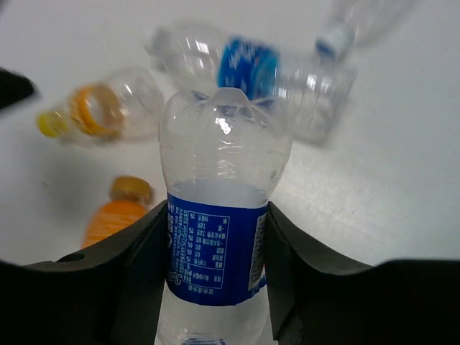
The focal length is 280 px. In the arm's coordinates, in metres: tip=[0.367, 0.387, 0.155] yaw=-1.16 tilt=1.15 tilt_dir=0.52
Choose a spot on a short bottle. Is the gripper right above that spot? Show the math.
Short bottle: pixel (101, 111)
Where the gripper would land: (218, 208)
Error right in the picture ~ -0.161 m
Error up in the picture ~ 0.122 m
Picture right, in the arm's axes = (cos(yaw), sin(yaw)) = (cos(-1.16), sin(-1.16)) = (0.399, -0.917)
Picture up, in the arm's axes = (-sin(yaw), cos(yaw)) = (0.917, 0.399)
Move = error right * picture right + error up * picture up = -0.161 * (0.399, -0.917) + 0.122 * (0.917, 0.399) = (0.048, 0.196) m
Target = tip + move = (0.367, 0.387) + (0.048, 0.196) = (0.415, 0.583) m
Length of the move = sqrt(0.048**2 + 0.196**2) = 0.202 m
Lined up (within 0.02 m)? 0.202 >= 0.02, so no
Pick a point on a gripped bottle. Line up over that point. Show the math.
Gripped bottle: pixel (216, 238)
Where the gripper would land: (218, 208)
Error right in the picture ~ 0.008 m
Error up in the picture ~ -0.018 m
Picture right, in the arm's axes = (cos(yaw), sin(yaw)) = (cos(-1.16), sin(-1.16)) = (0.399, -0.917)
Picture up, in the arm's axes = (-sin(yaw), cos(yaw)) = (0.917, 0.399)
Move = error right * picture right + error up * picture up = 0.008 * (0.399, -0.917) + (-0.018) * (0.917, 0.399) = (-0.013, -0.015) m
Target = tip + move = (0.367, 0.387) + (-0.013, -0.015) = (0.354, 0.372) m
Length of the move = sqrt((-0.013)**2 + (-0.015)**2) = 0.01985 m
Lined up before the move (within 0.02 m)? 0.01985 < 0.02, so yes
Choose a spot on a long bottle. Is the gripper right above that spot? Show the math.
Long bottle: pixel (251, 72)
Where the gripper would land: (218, 208)
Error right in the picture ~ 0.006 m
Error up in the picture ~ 0.135 m
Picture right, in the arm's axes = (cos(yaw), sin(yaw)) = (cos(-1.16), sin(-1.16)) = (0.399, -0.917)
Picture up, in the arm's axes = (-sin(yaw), cos(yaw)) = (0.917, 0.399)
Move = error right * picture right + error up * picture up = 0.006 * (0.399, -0.917) + 0.135 * (0.917, 0.399) = (0.126, 0.048) m
Target = tip + move = (0.367, 0.387) + (0.126, 0.048) = (0.493, 0.435) m
Length of the move = sqrt(0.126**2 + 0.048**2) = 0.135 m
Lined up (within 0.02 m)? 0.135 >= 0.02, so no
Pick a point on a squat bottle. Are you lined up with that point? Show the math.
Squat bottle: pixel (118, 211)
Where the gripper would land: (218, 208)
Error right in the picture ~ -0.122 m
Error up in the picture ~ 0.011 m
Picture right, in the arm's axes = (cos(yaw), sin(yaw)) = (cos(-1.16), sin(-1.16)) = (0.399, -0.917)
Picture up, in the arm's axes = (-sin(yaw), cos(yaw)) = (0.917, 0.399)
Move = error right * picture right + error up * picture up = -0.122 * (0.399, -0.917) + 0.011 * (0.917, 0.399) = (-0.039, 0.116) m
Target = tip + move = (0.367, 0.387) + (-0.039, 0.116) = (0.328, 0.503) m
Length of the move = sqrt((-0.039)**2 + 0.116**2) = 0.122 m
Lined up (within 0.02 m)? 0.122 >= 0.02, so no
